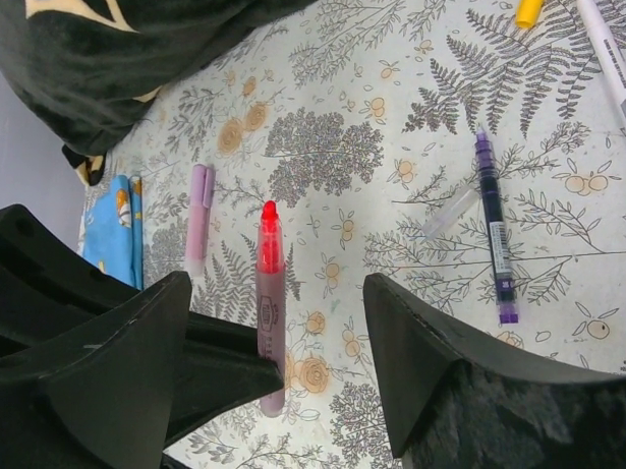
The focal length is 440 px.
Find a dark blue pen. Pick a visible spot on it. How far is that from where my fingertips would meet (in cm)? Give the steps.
Where the fingertips would meet: at (276, 284), depth: about 14.9 cm
Dark blue pen: at (489, 186), depth: about 26.1 cm
Ahead = object depth - fingertip depth = 26.1 - 14.9 = 11.2 cm
Right of the fingertips: about 12.6 cm
Down from the fingertips: about -4.4 cm
Distance = sqrt(ahead^2 + right^2 + down^2) = sqrt(11.2^2 + 12.6^2 + (-4.4)^2) = 17.4 cm
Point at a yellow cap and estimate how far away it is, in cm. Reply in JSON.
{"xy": [527, 6], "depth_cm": 26.1}
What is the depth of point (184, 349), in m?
0.164
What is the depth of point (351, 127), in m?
0.350
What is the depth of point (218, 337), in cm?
17.6
